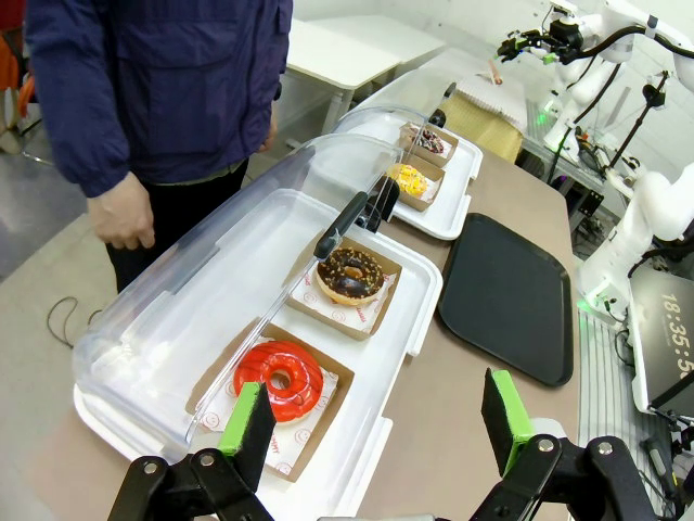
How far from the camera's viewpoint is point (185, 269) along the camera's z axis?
1.505 ft

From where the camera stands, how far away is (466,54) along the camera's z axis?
230.7 centimetres

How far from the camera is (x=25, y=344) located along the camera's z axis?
3.449ft

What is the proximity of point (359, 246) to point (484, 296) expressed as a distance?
231 millimetres

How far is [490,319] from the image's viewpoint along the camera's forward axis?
593 mm

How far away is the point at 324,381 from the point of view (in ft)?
1.40

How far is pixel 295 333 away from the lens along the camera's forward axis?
0.47 metres

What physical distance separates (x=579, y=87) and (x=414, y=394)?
1770mm

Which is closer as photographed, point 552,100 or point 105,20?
point 105,20

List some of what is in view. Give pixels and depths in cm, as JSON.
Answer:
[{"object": "black tray", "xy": [508, 293], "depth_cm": 64.9}, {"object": "red donut", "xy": [280, 381], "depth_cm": 39.3}]

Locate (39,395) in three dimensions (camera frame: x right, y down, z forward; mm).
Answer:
(-1024, 430, 972)

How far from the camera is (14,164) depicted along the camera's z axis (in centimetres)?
156.4

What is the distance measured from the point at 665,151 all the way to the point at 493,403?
349.5 cm

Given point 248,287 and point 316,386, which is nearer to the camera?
point 316,386

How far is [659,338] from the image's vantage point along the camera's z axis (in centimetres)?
79.4

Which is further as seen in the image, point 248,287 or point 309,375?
point 248,287

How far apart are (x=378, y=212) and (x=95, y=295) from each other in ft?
4.07

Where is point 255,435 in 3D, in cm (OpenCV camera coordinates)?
(-3.0, 5.5, 11.7)
